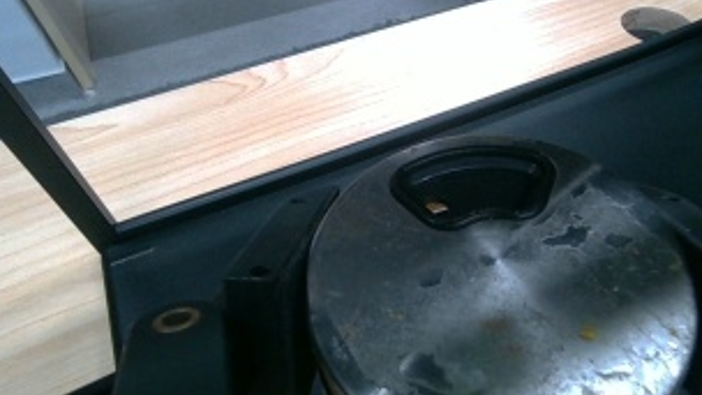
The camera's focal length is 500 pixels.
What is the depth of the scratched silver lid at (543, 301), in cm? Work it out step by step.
Actual size ~ 5.6 cm
Opposite edges: (310, 301), (693, 301)
Size in the image = 693 - 310 = 383 px
Distance from the camera = focal length * actual size / size in the image = 500 * 5.6 / 383 = 7.3 cm
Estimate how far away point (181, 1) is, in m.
1.741
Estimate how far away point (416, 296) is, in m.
0.076
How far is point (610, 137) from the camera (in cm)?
28.5
